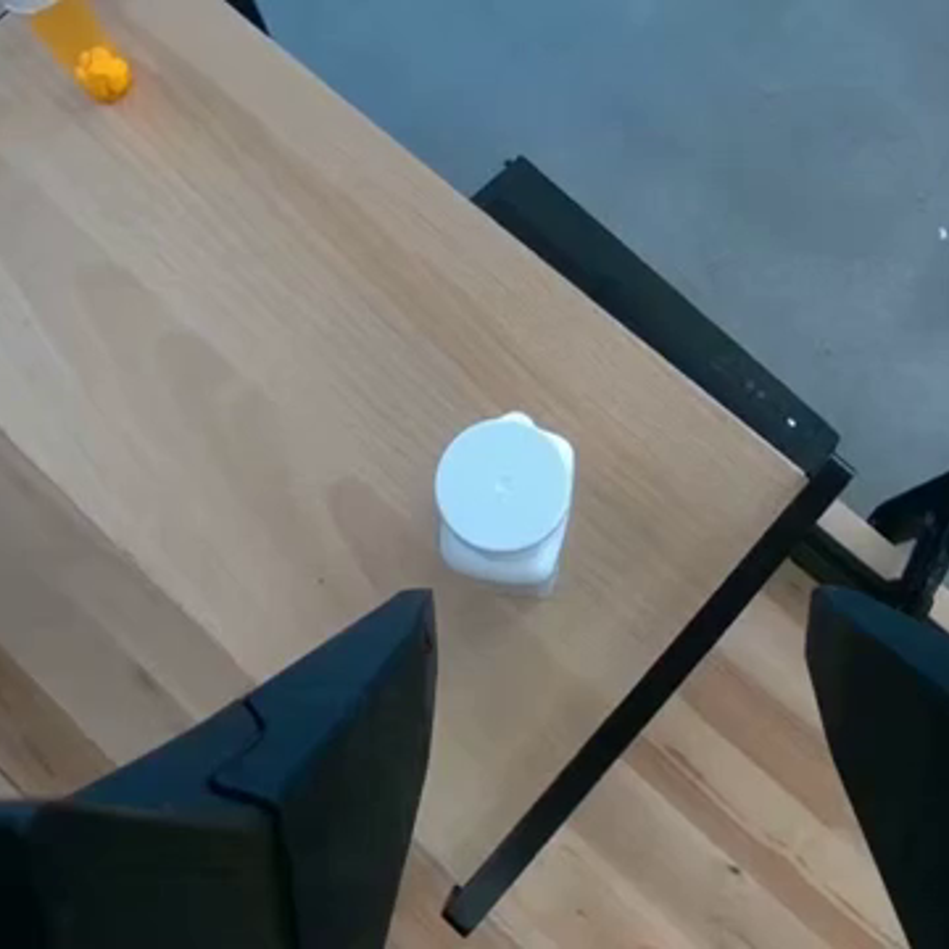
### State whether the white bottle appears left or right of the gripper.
Left

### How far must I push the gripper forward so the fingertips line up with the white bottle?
0.128 m

